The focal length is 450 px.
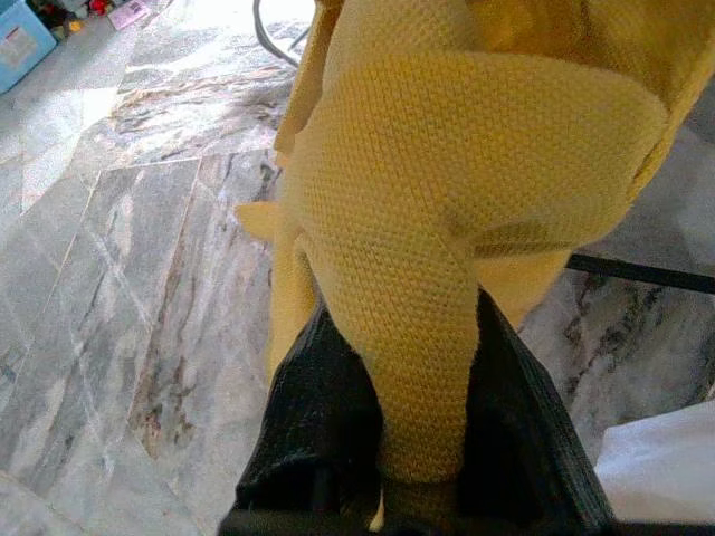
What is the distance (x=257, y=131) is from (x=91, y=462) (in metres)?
0.821

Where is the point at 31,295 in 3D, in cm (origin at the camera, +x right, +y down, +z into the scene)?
(-78.0, 7.6, 107.7)

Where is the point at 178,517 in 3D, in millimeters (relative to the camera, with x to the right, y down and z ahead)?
(-313, 442, 784)

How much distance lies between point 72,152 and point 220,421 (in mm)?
947

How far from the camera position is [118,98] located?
1356 mm

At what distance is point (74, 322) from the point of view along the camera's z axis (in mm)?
1013

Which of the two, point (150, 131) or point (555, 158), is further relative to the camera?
point (150, 131)

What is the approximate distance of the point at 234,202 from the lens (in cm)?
107.0

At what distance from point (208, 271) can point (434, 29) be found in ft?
3.259

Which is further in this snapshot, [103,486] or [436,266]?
[103,486]

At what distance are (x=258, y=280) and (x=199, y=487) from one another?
1.312 ft

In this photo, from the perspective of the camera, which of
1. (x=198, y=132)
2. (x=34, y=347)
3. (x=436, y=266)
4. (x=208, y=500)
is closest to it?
(x=436, y=266)

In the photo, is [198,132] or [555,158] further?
[198,132]

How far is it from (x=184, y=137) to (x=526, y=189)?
1.292 m

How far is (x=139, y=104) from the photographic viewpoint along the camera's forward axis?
1.322 metres

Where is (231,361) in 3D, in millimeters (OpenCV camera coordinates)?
(-249, 193, 890)

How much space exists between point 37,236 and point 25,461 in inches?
22.21

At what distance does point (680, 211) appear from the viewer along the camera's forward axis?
840mm

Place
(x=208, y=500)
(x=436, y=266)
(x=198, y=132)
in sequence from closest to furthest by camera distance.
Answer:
1. (x=436, y=266)
2. (x=208, y=500)
3. (x=198, y=132)

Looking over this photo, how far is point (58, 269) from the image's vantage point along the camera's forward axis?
1.097 meters

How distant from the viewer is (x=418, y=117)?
6.0 cm

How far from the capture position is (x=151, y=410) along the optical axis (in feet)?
2.888

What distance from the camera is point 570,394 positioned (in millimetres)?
742
